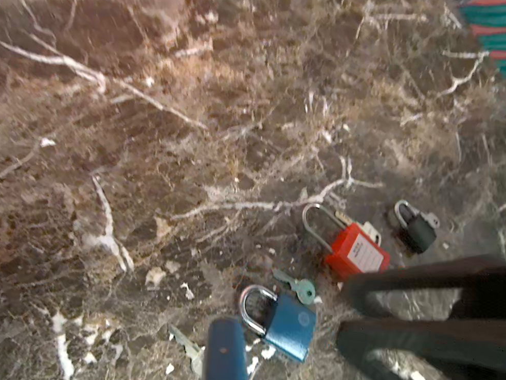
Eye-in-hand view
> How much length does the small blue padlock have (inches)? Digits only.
2.4
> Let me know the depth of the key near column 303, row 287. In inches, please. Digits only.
11.4
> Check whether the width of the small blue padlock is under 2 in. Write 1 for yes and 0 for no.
1
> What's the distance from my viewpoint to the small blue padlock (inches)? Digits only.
10.3
